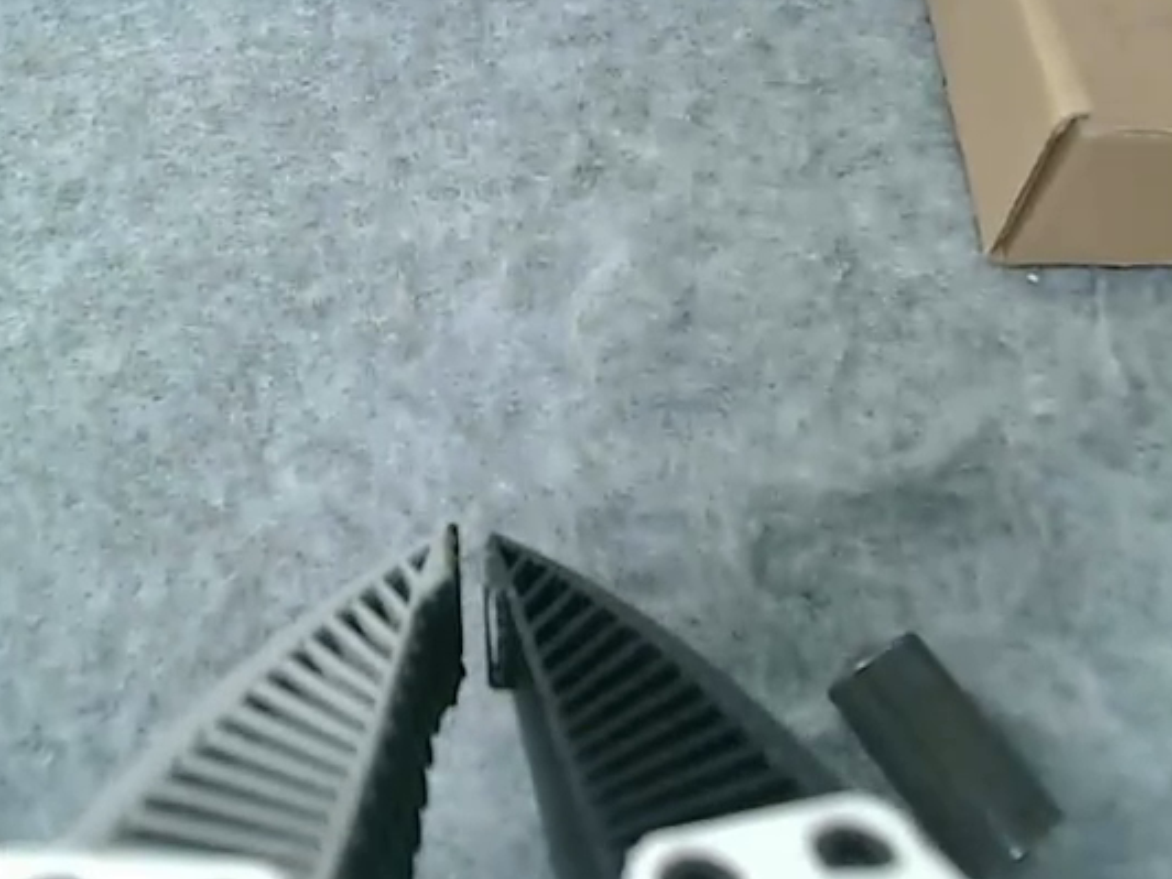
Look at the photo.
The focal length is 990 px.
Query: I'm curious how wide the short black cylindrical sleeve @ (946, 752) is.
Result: ~1.8 centimeters
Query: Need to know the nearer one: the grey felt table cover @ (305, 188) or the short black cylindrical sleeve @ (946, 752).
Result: the short black cylindrical sleeve
